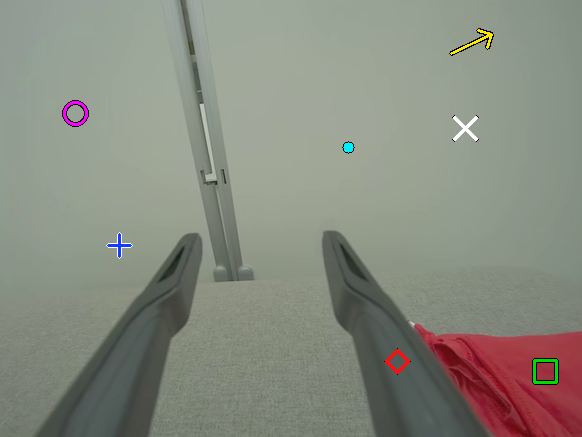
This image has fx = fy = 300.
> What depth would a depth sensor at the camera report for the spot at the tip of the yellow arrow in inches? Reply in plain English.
About 25 inches from the camera.
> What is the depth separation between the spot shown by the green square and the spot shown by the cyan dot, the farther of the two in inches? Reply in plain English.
Roughly 18 inches farther from the camera.
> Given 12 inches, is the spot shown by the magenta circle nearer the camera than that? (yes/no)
no
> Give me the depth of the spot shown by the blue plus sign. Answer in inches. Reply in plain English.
The camera is 31 inches from the spot shown by the blue plus sign.
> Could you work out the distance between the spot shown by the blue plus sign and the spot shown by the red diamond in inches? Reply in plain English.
Somewhere around 35 inches.
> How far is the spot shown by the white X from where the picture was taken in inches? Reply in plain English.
Estimated at 28 inches.
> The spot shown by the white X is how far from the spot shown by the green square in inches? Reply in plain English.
It comes to 23 inches.
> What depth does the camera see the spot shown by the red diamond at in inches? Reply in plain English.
About 3 inches from the camera.
